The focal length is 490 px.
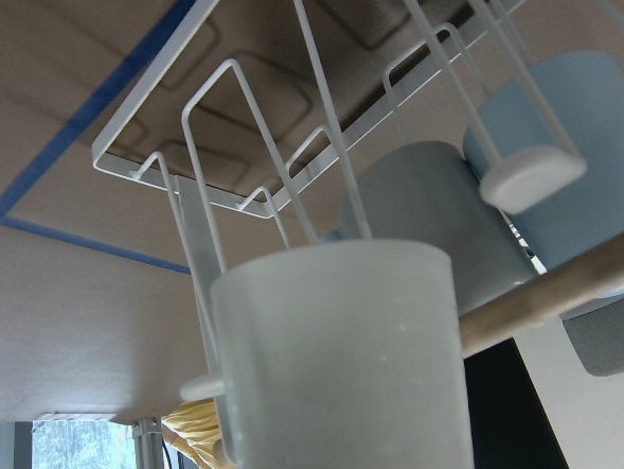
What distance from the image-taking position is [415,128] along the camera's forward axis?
339 millimetres

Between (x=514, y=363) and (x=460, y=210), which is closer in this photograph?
(x=460, y=210)

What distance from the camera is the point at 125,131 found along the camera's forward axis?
0.275m

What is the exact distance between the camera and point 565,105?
189 millimetres

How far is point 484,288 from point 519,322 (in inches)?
1.49

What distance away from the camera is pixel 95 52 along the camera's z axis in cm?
23.2

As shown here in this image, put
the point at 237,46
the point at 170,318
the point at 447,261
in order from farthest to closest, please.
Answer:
the point at 170,318 → the point at 237,46 → the point at 447,261

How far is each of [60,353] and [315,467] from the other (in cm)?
46.8

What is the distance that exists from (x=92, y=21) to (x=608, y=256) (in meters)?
0.223

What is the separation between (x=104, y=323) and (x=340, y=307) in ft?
1.344

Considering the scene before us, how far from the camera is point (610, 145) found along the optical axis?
177 mm

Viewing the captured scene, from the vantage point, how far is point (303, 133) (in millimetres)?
312

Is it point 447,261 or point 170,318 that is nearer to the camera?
point 447,261

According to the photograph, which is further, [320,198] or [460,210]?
[320,198]

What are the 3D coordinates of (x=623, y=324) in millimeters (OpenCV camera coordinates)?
(1176, 338, 1836)

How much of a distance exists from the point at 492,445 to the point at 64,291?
48.2 centimetres

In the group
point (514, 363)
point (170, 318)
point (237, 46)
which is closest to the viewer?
point (237, 46)

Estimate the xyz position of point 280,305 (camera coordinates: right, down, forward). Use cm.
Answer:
(-0.7, 1.7, 11.5)

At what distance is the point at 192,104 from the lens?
0.260 meters

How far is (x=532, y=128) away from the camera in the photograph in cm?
19.4

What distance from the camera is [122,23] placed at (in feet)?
0.734

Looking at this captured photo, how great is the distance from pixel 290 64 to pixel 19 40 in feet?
0.418

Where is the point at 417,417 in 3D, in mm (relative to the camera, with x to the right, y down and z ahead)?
(24, 42, 111)
